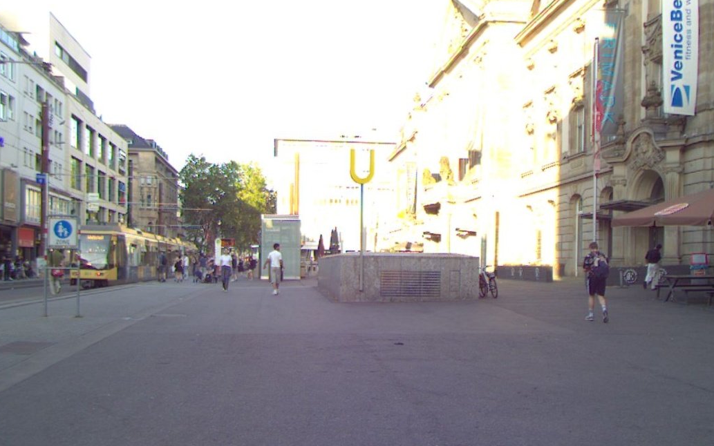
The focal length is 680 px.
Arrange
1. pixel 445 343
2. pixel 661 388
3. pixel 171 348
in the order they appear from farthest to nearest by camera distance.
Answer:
pixel 445 343
pixel 171 348
pixel 661 388

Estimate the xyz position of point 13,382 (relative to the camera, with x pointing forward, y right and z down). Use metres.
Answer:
(7.34, -3.76, 1.69)

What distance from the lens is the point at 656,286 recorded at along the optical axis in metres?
22.9

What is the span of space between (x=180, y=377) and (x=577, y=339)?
23.2 feet

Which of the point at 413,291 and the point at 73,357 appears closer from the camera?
the point at 73,357

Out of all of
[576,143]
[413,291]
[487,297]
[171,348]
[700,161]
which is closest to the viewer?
[171,348]

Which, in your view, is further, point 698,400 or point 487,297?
point 487,297

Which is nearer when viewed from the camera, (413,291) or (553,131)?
(413,291)

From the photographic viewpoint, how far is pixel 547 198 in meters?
44.4

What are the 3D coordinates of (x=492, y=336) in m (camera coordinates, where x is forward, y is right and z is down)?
(11.89, 2.39, 1.93)

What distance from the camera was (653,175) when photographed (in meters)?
31.8

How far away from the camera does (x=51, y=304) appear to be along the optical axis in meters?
16.3

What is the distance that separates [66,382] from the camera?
7.40m

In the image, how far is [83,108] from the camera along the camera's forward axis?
80336mm

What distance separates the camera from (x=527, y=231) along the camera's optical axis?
4807 cm

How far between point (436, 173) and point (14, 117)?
3775 centimetres

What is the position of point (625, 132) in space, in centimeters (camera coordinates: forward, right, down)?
(3168, 1232, -395)

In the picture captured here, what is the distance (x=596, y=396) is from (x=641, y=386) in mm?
932

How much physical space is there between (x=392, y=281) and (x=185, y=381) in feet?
45.4

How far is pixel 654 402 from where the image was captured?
7.00m

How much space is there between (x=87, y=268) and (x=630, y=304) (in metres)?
25.4

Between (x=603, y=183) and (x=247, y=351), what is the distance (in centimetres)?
3097

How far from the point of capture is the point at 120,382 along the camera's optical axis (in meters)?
7.46
